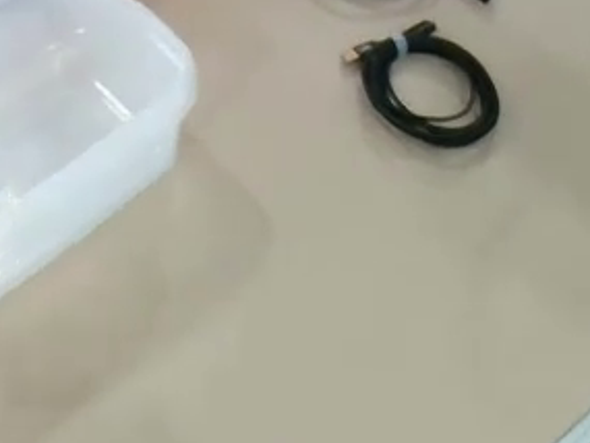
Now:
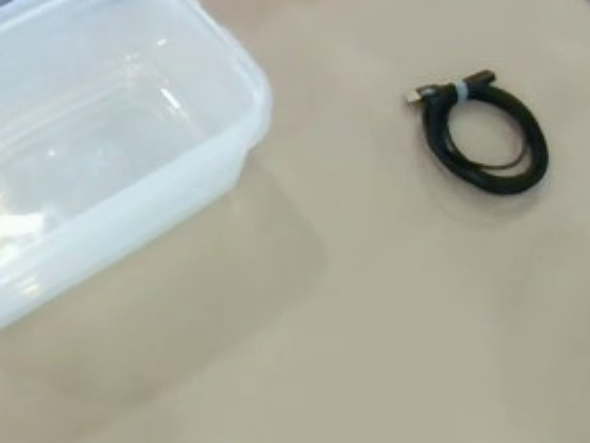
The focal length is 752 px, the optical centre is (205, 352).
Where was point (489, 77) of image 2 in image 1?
[429, 28]
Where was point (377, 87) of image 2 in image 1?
[314, 50]
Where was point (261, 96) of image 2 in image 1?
[185, 68]
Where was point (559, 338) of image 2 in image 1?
[529, 289]
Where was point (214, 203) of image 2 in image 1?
[151, 186]
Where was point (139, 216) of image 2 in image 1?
[69, 206]
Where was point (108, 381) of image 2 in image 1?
[57, 382]
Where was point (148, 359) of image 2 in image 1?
[95, 354]
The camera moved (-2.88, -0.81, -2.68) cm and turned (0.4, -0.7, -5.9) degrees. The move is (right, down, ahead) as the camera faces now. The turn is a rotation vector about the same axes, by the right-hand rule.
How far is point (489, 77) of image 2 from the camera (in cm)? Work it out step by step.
Match in image 1: (429, 28)
Lens distortion: too large to triangulate
Depth by eye ≈ 64.6 cm
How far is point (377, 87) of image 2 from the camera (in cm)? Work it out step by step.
Match in image 1: (314, 50)
Lens distortion: too large to triangulate
Depth by eye ≈ 65.8 cm
